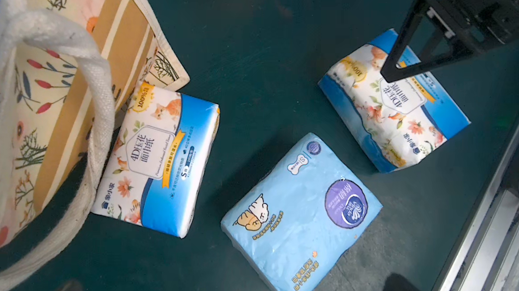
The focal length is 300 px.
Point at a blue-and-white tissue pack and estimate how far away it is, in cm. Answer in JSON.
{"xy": [302, 217], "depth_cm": 29.0}
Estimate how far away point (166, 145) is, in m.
0.287
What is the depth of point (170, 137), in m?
0.290
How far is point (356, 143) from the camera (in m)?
0.380
